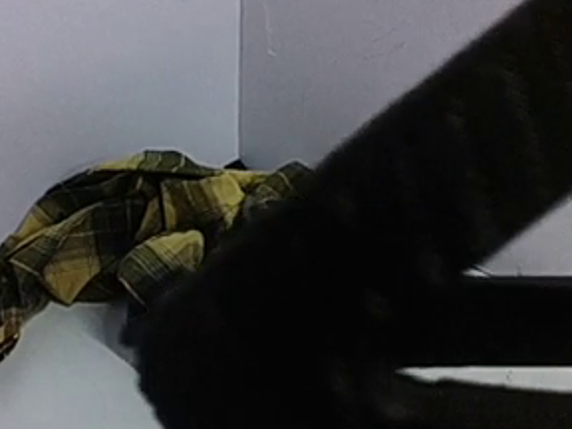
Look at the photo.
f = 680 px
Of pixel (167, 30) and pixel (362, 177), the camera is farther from pixel (167, 30).
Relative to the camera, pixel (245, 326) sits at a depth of 40 millimetres.
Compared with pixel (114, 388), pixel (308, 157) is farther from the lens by 292 millimetres.
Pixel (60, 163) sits 684 millimetres from the camera.
